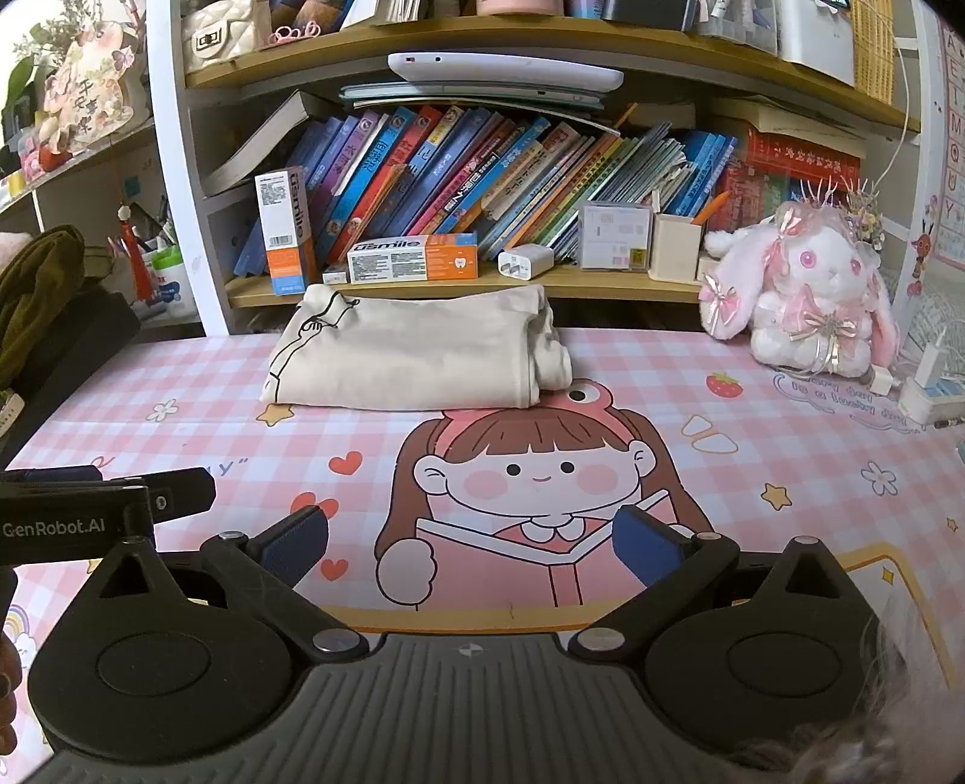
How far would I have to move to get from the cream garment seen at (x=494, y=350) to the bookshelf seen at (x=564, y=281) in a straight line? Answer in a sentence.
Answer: That's roughly 17.1 centimetres.
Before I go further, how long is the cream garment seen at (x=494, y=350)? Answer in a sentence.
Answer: I'd guess 24.0 centimetres.
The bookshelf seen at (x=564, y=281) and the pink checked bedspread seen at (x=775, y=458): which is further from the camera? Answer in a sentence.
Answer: The bookshelf lies farther out.
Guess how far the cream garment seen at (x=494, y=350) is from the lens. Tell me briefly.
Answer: 34.6 centimetres, roughly.
